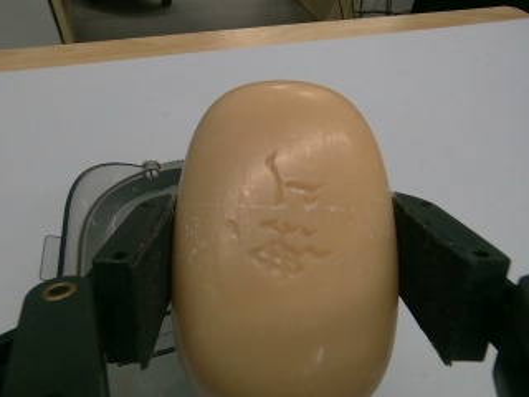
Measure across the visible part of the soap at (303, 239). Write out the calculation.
True size ≈ 5.2 cm
Edges: (174, 239), (394, 239)
Apparent size = 394 − 174 = 220 px
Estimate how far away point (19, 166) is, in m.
0.255
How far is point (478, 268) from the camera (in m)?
0.066
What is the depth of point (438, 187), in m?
0.276
